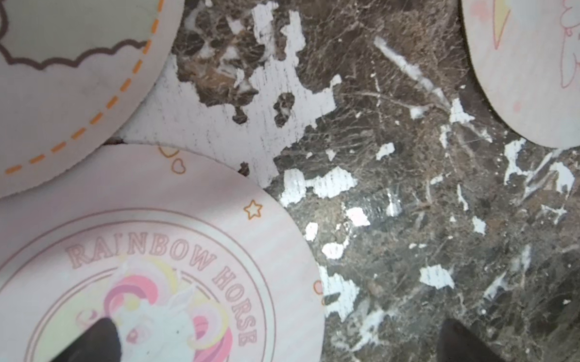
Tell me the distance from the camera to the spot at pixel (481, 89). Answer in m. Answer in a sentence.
The range from the camera to the spot at pixel (481, 89) is 0.18 meters.
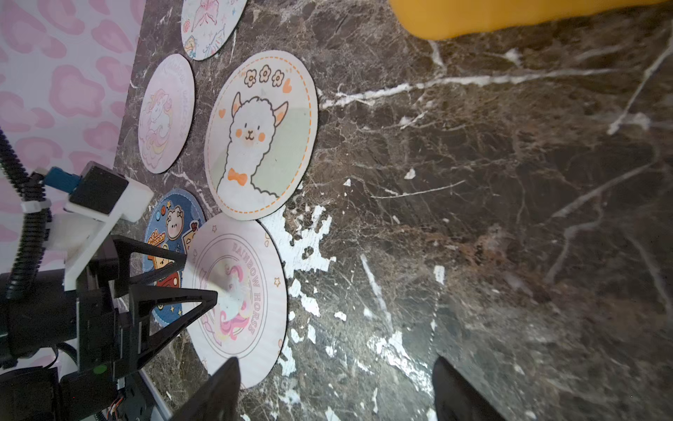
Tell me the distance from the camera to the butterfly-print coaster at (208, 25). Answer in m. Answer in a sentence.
The range from the camera to the butterfly-print coaster at (208, 25) is 0.33 meters.
